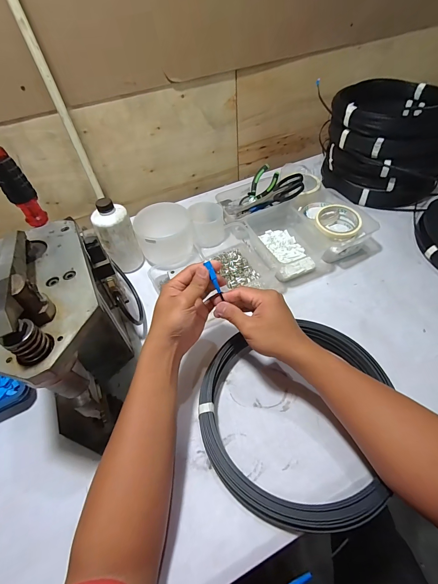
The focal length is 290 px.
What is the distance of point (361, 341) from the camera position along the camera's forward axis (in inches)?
19.65

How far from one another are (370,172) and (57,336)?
2.358 feet

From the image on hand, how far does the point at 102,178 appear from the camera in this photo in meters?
0.79

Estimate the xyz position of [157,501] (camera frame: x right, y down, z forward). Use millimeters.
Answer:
(-69, 236, 322)

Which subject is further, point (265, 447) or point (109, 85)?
point (109, 85)

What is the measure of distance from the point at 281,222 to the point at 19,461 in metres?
0.66

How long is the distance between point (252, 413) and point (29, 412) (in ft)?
1.18

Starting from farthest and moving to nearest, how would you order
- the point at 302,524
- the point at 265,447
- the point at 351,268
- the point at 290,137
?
the point at 290,137
the point at 351,268
the point at 265,447
the point at 302,524

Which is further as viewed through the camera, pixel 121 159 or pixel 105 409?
pixel 121 159

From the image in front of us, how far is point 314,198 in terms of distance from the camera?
0.75 meters

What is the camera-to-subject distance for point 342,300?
0.55m

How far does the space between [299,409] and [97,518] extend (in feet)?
0.95

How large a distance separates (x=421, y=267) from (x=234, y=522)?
0.57m

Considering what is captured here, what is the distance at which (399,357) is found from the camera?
0.48 m

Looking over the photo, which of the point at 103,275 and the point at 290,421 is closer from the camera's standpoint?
the point at 290,421

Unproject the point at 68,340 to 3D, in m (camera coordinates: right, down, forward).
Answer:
(-0.151, 0.048, 0.286)

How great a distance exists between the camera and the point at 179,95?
0.75 m

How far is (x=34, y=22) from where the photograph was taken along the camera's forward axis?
0.54 m

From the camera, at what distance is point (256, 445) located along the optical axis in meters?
0.41

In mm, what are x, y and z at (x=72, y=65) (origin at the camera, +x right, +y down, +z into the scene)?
(-312, -481, 610)

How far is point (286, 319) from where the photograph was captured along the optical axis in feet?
1.25

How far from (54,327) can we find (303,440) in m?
0.35

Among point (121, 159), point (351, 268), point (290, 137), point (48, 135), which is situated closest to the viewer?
point (351, 268)
